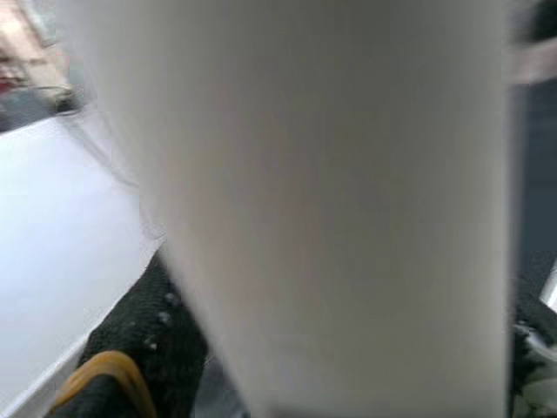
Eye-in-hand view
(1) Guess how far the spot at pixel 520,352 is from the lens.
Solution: 62 millimeters
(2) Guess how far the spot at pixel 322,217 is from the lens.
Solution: 45 millimeters
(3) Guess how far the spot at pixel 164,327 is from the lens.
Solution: 62 millimeters
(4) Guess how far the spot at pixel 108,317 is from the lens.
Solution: 63 millimeters
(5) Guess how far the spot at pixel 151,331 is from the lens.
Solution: 60 millimeters
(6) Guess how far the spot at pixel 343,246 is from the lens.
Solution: 46 millimeters
